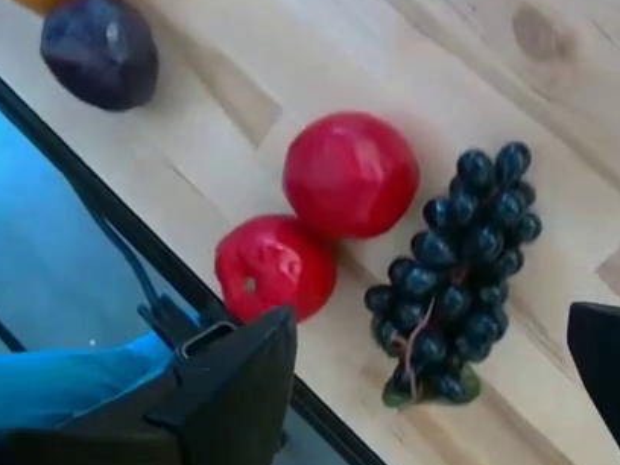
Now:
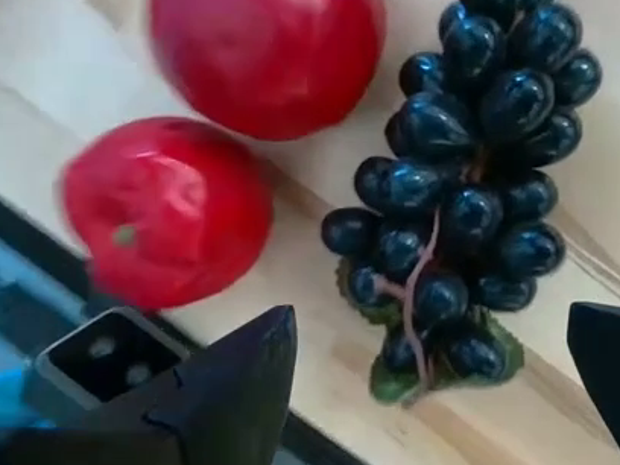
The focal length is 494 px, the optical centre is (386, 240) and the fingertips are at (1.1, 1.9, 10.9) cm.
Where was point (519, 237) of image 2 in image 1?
[480, 319]
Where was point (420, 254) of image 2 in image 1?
[419, 321]
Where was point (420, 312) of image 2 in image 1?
[416, 354]
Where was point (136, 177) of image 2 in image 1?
[263, 255]
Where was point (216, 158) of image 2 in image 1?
[309, 247]
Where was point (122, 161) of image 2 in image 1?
[256, 244]
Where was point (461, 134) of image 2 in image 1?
[450, 256]
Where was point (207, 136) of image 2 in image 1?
[304, 231]
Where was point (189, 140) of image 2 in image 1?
[294, 234]
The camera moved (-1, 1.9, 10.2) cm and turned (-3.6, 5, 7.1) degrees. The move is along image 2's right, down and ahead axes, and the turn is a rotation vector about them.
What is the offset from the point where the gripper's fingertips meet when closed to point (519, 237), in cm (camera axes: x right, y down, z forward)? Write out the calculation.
Same point in image 1: (480, 319)
Lens distortion: small
Without the rotation = (480, 319) rotated by (3.6, -5, -7.1) degrees = (442, 277)
Shift in x = 442 - 519 = -77 px
Pixels from centre = 442 - 386 = 56 px
Depth = (focal length * move right - pixels from centre * move ahead) / shift = (494 * (-1) - 56 * 10.2) / (-77) = (-494 - 571.2) / (-77) = -1065.2 / (-77) = 13.8 cm
Right of the camera = (x - centre x) * depth / focal length = (519 - 386) * 13.8 / 494 = 3.7 cm
Down from the camera = (y - centre y) * depth / focal length = (237 - 240) * 13.8 / 494 = -0.1 cm
Offset = (right, down, depth) - fingertips = (3.7, -0.1, 13.8) - (1.1, 1.9, 10.9) = (2.6, -2.0, 2.9) cm
Between the fingers? no
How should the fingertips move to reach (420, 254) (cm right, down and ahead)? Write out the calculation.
Same point in image 1: (419, 321)
Lens distortion: small
Without the rotation = (419, 321) rotated by (3.6, -5, -7.1) degrees = (384, 287)
Shift in x = 384 - 420 = -36 px
Pixels from centre = 384 - 386 = -2 px
Depth = (focal length * move right - pixels from centre * move ahead) / shift = (494 * (-1) - (-2) * 10.2) / (-36) = (-494 - (-20.4)) / (-36) = -473.6 / (-36) = 13.2 cm
Right of the camera = (x - centre x) * depth / focal length = (420 - 386) * 13.2 / 494 = 0.9 cm
Down from the camera = (y - centre y) * depth / focal length = (254 - 240) * 13.2 / 494 = 0.4 cm
Offset = (right, down, depth) - fingertips = (0.9, 0.4, 13.2) - (1.1, 1.9, 10.9) = (-0.2, -1.5, 2.3) cm
Between the fingers? no
